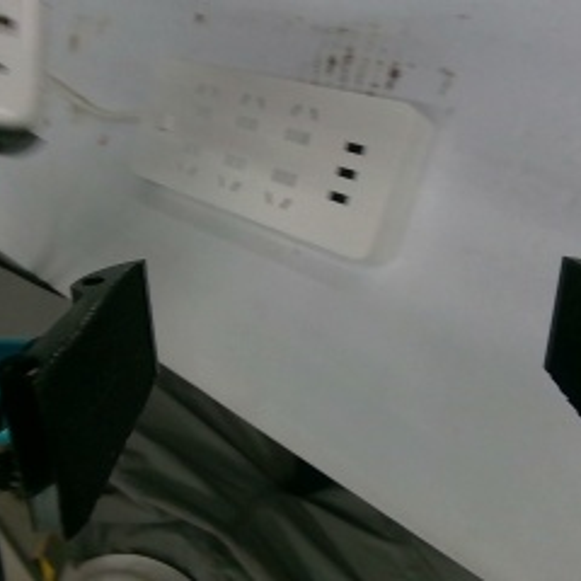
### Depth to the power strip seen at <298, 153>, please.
It's about 31.1 cm away.

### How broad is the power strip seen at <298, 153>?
8.5 cm or so.

